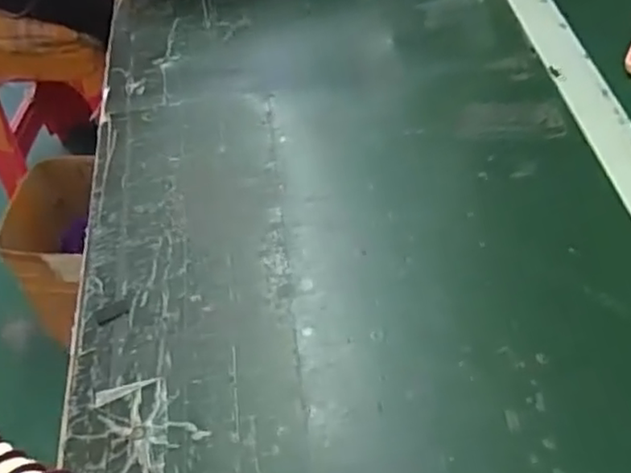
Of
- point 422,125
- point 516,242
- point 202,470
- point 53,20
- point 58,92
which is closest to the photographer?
point 202,470

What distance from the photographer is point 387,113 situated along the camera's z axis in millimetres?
548

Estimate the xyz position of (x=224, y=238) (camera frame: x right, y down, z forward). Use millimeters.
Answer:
(-68, 2, 479)

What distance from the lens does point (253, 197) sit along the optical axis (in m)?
0.506

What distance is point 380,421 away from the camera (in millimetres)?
385

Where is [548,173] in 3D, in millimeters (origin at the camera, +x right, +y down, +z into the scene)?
(183, -50, 501)

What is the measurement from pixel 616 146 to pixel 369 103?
0.674 ft

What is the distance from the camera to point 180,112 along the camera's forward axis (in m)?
0.570

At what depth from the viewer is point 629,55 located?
57.9 cm

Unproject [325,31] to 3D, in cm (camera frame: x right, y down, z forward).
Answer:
(1.0, -20.6, 64.5)

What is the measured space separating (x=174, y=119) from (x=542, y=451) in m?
0.395

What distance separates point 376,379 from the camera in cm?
40.3

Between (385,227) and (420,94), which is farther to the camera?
(420,94)

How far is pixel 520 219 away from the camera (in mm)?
473

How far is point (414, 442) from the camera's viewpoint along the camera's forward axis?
1.233ft

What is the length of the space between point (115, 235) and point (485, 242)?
10.88 inches

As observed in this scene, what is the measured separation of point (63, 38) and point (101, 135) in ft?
1.761

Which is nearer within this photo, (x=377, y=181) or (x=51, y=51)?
(x=377, y=181)

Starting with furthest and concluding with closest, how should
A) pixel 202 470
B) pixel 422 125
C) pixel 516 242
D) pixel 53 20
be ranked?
1. pixel 53 20
2. pixel 422 125
3. pixel 516 242
4. pixel 202 470

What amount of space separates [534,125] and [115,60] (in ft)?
1.260

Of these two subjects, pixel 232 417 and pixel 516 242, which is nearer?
pixel 232 417

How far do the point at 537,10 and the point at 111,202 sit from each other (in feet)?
1.482

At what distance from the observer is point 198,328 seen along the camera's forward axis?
432 mm
